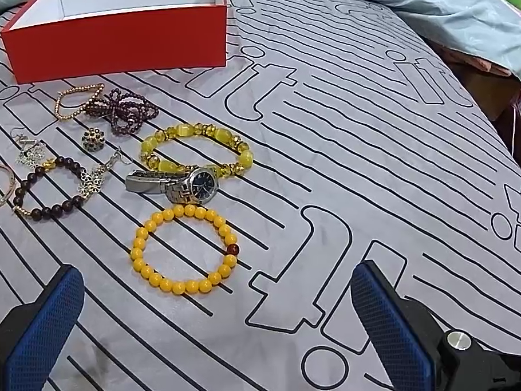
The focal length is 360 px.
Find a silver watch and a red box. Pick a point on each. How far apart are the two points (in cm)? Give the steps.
Silver watch: at (195, 186), depth ≈ 23.2 cm
Red box: at (154, 16), depth ≈ 29.5 cm
Offset across the image ≈ 15.6 cm
Depth offset = 29.5 - 23.2 = 6.3 cm
Total distance = √(offset across the image² + depth offset²) = √(15.6² + 6.3²) = 16.8 cm
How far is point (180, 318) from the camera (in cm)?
18.4
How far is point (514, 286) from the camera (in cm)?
18.4
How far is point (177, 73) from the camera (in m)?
0.336
